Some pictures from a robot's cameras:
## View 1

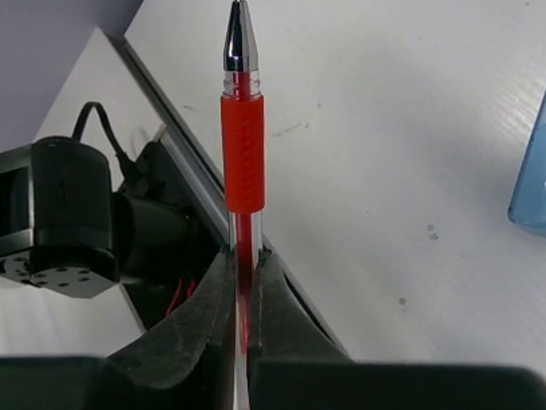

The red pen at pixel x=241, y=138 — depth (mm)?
128 millimeters
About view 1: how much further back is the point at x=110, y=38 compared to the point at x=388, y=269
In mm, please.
267 millimeters
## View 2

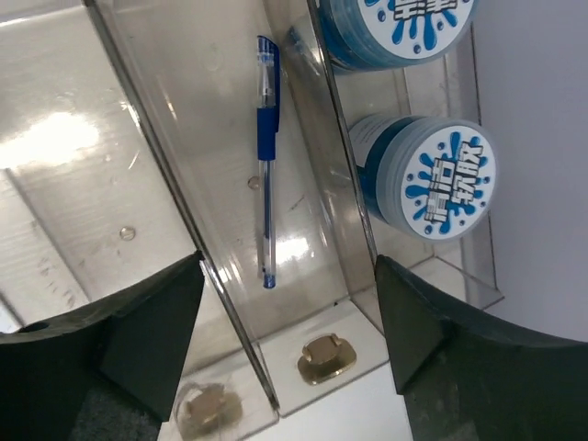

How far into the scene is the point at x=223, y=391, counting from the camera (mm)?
228 millimeters
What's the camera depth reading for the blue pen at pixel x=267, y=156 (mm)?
214 millimeters
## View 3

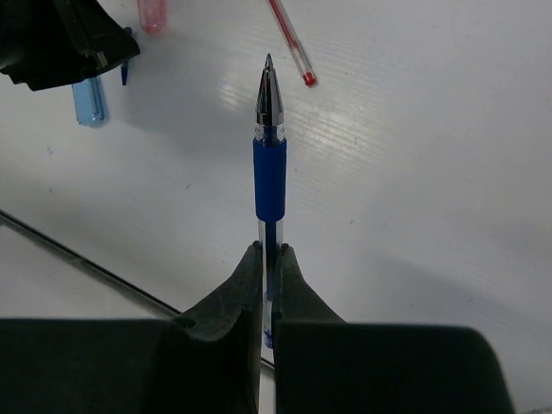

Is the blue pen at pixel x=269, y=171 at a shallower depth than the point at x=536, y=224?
Yes
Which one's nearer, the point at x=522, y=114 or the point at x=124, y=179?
The point at x=522, y=114
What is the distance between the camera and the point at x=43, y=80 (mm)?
267 millimeters
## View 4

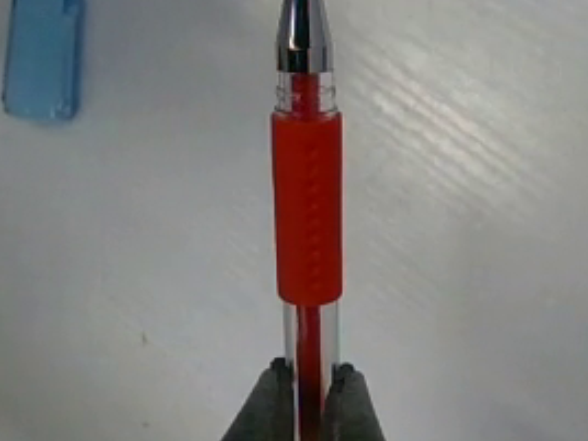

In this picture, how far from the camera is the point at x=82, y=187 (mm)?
318 millimeters
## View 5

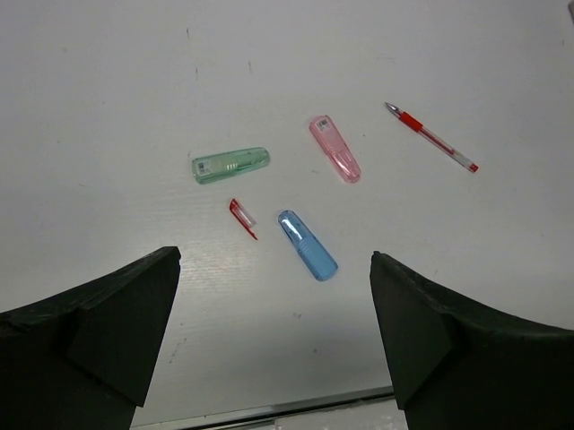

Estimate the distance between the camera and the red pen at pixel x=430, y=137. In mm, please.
425 millimeters
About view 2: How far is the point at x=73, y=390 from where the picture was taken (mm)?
66 millimeters
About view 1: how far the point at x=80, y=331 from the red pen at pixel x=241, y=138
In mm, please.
420 millimeters
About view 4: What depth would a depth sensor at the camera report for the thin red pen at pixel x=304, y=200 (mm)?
127 millimeters
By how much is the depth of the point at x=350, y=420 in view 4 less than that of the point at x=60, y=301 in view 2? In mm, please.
89 millimeters
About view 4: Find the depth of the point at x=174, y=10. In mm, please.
310 millimeters
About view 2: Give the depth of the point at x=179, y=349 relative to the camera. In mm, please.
122 millimeters
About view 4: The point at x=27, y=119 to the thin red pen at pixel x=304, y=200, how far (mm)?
223 millimeters
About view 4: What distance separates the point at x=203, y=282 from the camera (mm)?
303 millimeters
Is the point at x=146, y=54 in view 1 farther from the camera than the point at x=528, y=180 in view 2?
Yes
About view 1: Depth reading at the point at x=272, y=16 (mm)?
392 millimeters
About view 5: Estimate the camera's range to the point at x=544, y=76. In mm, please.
464 millimeters
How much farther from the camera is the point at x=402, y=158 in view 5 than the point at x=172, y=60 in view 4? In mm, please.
108 millimeters
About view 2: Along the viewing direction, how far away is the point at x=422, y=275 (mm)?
288 millimeters
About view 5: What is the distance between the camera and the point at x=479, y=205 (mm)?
416 millimeters
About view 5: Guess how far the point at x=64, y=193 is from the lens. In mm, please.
368 millimeters
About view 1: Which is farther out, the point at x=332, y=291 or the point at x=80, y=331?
The point at x=80, y=331
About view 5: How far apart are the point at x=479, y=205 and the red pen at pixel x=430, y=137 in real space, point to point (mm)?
100 millimeters
